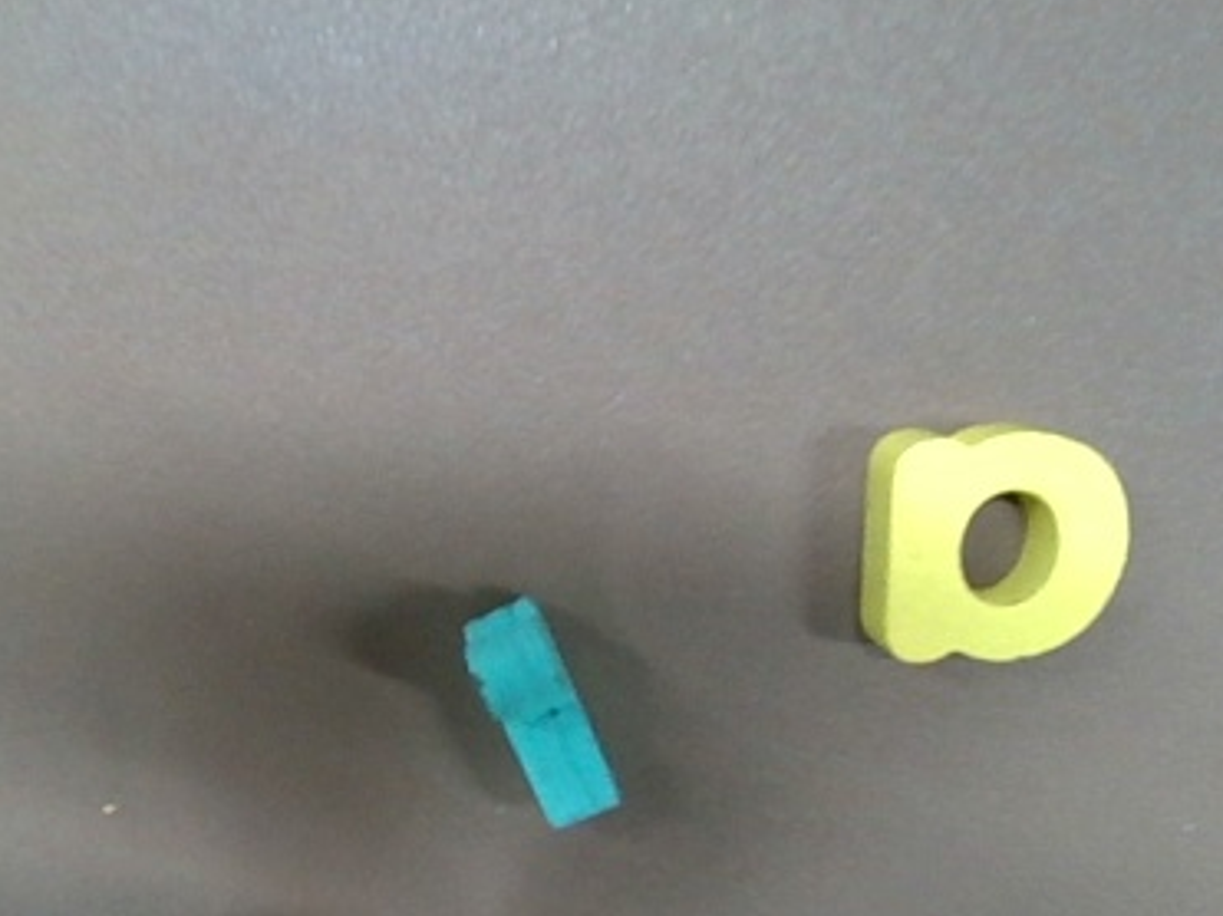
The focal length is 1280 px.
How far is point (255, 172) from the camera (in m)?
0.126
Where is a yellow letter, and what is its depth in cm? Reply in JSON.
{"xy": [931, 482], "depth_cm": 12.7}
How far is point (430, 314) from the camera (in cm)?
13.0
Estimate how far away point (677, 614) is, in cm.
13.8
